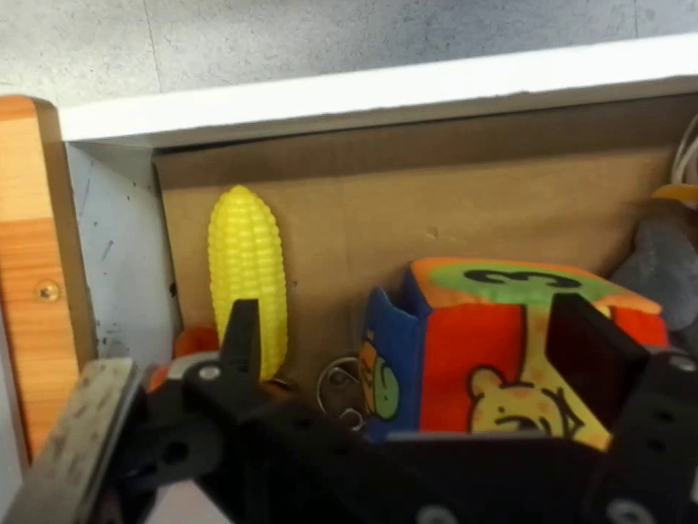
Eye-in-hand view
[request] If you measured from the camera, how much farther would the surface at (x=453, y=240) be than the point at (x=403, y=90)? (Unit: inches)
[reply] 2.4
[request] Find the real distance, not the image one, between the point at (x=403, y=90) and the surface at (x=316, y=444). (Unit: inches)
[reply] 5.3
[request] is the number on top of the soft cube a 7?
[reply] No, it's a 3.
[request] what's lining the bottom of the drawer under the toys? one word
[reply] Cardboard
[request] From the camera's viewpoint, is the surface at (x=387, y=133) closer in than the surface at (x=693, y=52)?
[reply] no
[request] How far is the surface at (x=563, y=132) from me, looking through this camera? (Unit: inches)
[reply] 9.2
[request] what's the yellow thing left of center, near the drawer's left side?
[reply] It's a toy ear of corn.
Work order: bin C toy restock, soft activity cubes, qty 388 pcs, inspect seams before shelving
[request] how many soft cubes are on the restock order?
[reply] 388 pcs
